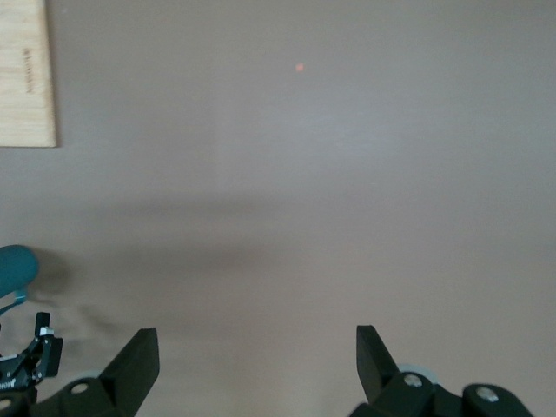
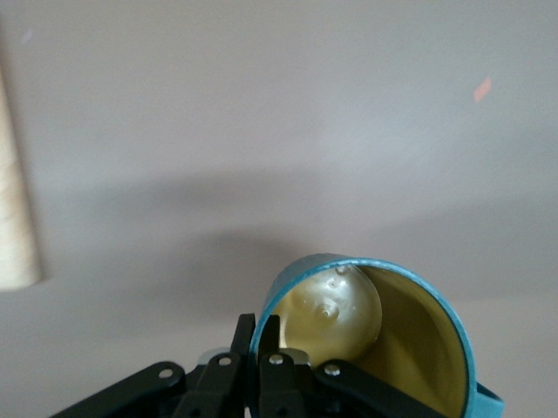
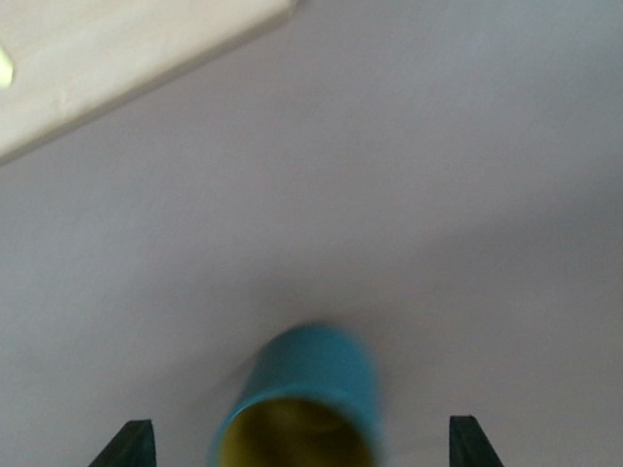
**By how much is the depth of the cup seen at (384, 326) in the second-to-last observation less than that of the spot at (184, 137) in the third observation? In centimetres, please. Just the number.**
11.2

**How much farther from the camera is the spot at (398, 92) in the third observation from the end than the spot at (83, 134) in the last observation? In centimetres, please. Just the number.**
24.7

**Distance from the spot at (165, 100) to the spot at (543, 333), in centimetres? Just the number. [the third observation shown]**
26.8

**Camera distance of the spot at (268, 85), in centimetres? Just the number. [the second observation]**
28.5

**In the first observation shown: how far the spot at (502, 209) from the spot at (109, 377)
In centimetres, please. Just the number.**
64.8

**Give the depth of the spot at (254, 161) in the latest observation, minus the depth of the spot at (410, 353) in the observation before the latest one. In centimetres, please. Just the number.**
13.8

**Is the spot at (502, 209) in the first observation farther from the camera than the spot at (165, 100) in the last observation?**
Yes.

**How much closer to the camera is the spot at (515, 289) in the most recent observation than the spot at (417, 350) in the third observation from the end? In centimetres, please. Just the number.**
32.2

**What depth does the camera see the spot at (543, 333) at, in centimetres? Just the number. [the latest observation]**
29.7

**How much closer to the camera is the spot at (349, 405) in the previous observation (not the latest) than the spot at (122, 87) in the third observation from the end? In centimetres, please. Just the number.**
45.7

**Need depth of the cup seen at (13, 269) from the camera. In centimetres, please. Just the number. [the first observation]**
55.0

